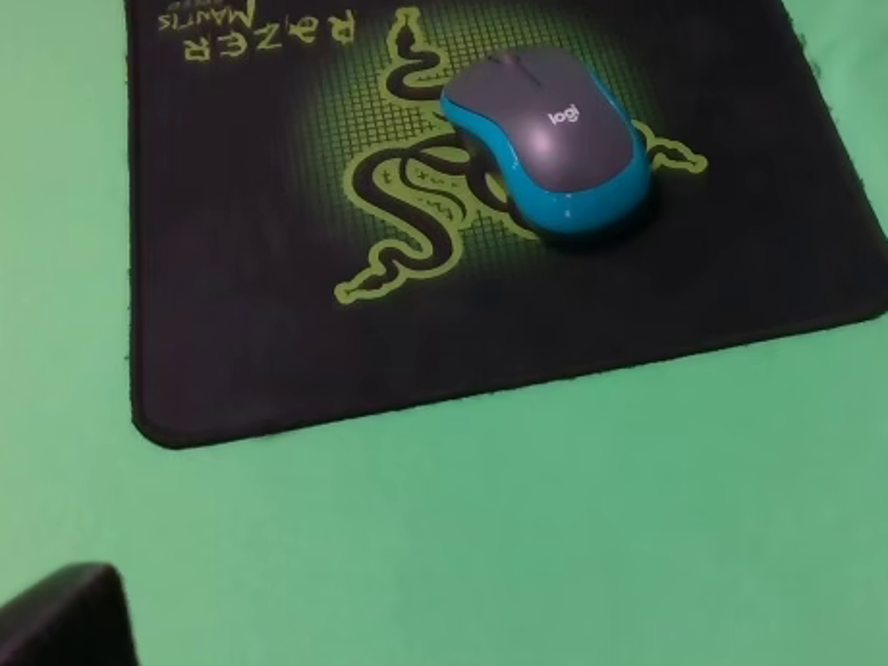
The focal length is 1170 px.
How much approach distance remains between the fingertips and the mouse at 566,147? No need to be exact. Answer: 0.31 metres
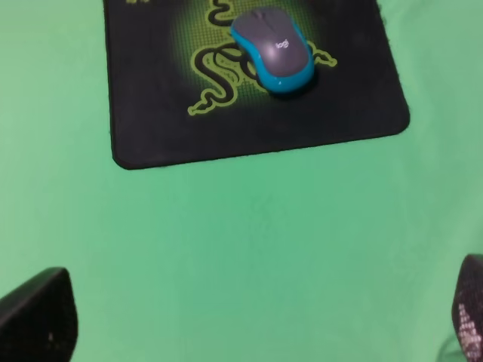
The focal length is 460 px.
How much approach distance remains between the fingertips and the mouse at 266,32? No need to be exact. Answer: 0.33 metres
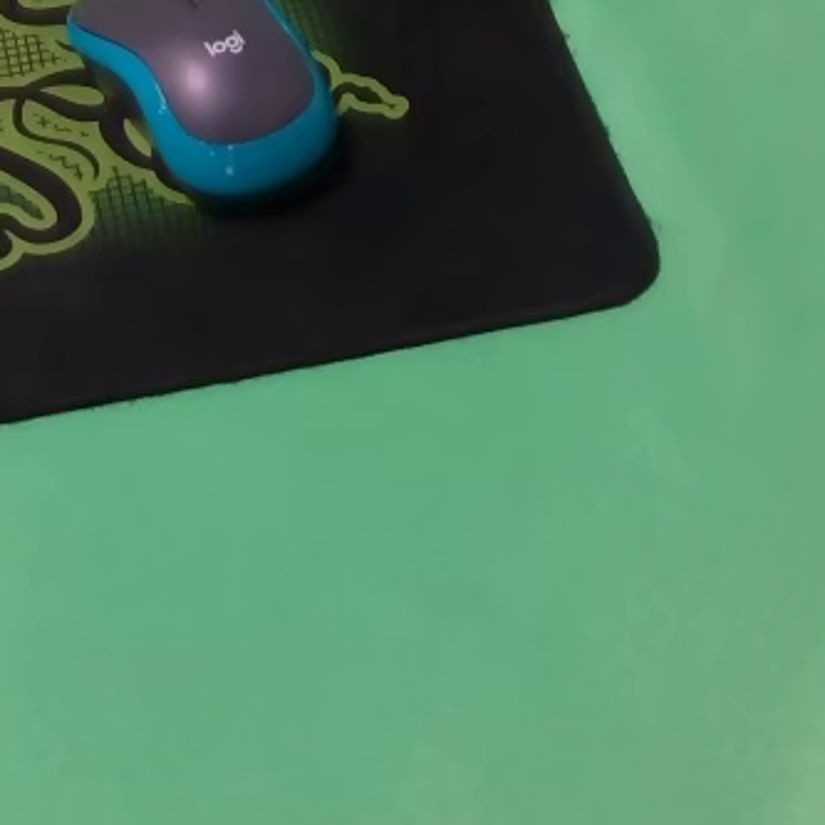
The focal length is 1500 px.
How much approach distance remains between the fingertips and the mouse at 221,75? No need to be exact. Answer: 0.31 metres
